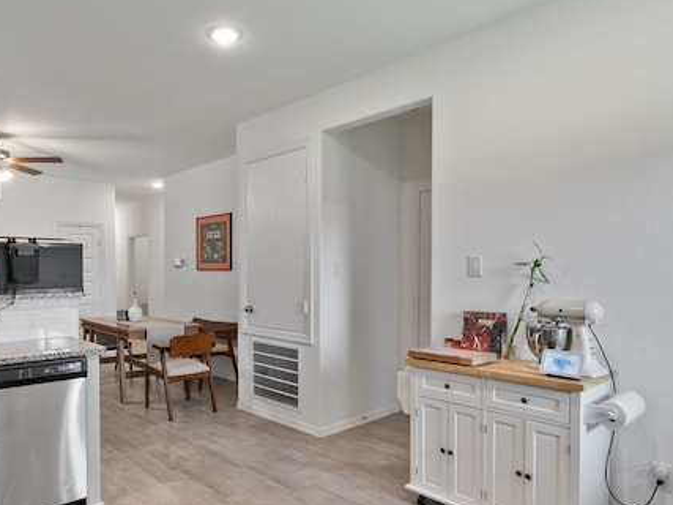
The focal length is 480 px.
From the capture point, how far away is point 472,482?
97.1 inches

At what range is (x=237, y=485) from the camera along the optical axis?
2.82 meters

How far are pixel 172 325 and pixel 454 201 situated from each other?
3.33m

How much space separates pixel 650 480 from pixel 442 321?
3.98ft

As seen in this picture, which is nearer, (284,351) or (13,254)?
(13,254)

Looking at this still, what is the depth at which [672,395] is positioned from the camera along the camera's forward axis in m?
2.31

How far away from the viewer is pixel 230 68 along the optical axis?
3.25 metres

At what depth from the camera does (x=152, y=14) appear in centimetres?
251

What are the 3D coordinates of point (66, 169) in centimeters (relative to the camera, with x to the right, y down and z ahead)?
(-368, -113, 613)

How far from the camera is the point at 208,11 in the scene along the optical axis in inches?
99.5

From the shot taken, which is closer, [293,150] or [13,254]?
[13,254]

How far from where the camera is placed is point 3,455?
2.15 m

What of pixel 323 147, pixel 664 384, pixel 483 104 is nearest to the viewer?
pixel 664 384

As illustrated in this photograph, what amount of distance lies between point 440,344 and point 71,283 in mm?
2355

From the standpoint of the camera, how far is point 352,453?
3409mm

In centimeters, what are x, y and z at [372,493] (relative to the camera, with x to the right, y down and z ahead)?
(20, 142, 281)

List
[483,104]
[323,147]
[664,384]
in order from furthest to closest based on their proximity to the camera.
[323,147] → [483,104] → [664,384]

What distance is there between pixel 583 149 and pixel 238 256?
2.91 m

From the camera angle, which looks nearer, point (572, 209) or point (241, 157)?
point (572, 209)

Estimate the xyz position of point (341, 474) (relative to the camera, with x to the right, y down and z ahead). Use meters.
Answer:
(0.02, 1.43, 3.05)

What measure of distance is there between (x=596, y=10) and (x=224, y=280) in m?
4.36

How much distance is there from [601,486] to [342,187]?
255 cm

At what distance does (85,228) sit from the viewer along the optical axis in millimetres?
6961
